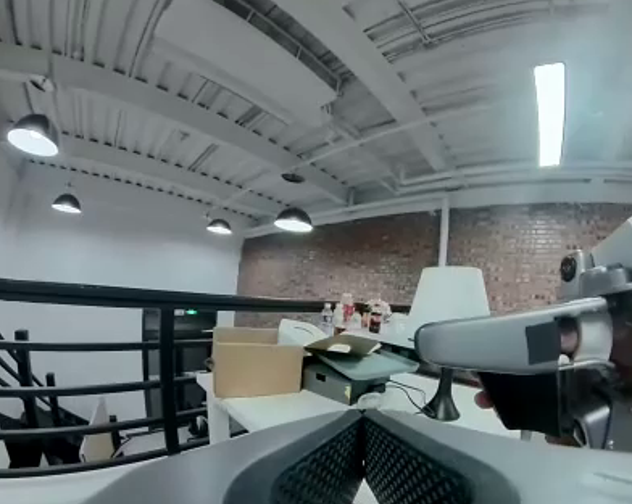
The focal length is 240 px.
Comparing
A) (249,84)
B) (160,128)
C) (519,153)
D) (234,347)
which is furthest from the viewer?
(160,128)

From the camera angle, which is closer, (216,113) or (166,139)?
(216,113)

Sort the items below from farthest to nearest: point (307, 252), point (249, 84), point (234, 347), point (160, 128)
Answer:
1. point (307, 252)
2. point (160, 128)
3. point (249, 84)
4. point (234, 347)

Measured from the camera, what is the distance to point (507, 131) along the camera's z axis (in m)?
2.17

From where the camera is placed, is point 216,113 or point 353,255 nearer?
point 216,113

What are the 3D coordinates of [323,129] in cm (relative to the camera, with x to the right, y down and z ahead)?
(6.0, -153.8, 298.2)

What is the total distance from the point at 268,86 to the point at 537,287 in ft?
11.29

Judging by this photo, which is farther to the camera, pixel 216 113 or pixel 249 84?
pixel 216 113

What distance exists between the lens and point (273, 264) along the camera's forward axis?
5.91 meters

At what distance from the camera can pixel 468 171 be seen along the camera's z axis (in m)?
2.54

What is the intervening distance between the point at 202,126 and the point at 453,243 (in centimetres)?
342.7

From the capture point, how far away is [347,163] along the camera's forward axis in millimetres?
3707

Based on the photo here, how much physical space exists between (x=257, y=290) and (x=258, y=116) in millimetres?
4331

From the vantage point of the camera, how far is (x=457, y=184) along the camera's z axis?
2.86 metres

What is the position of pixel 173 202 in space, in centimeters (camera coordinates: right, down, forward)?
(-347.3, -128.4, 572.9)

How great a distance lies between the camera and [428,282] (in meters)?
0.52

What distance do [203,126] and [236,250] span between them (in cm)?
455.6

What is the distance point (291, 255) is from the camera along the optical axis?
548.5 cm

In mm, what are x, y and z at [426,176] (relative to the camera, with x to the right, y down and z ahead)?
(1378, -1014, 2914)

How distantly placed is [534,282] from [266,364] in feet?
10.13

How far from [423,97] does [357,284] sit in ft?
9.38

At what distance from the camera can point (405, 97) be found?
6.682 ft

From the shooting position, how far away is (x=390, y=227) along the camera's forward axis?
12.437 ft
